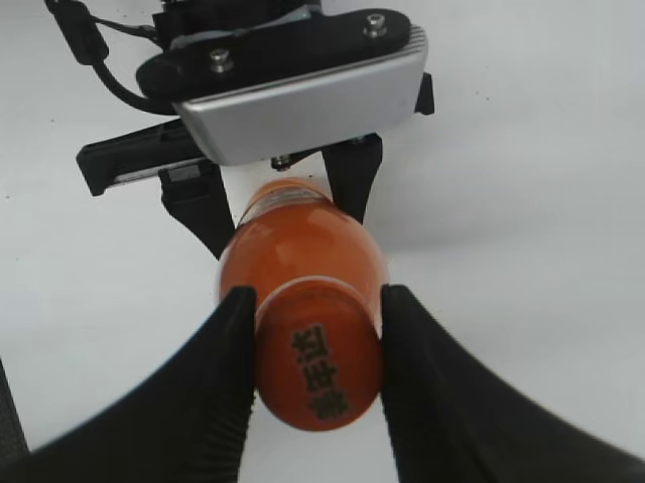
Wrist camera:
What's the distance to the cap @ (317,352) from the camera position? Answer in a sentence.
The image puts the cap @ (317,352) at a depth of 108 millimeters.
Find the depth of pixel (611,375). Tell me briefly.
The camera's distance to pixel (611,375) comes out to 383 millimeters.
Guess how far pixel (433,291) is from the lens. Tell me briefly.
Looking through the camera, pixel (433,291) is about 361 millimeters away.
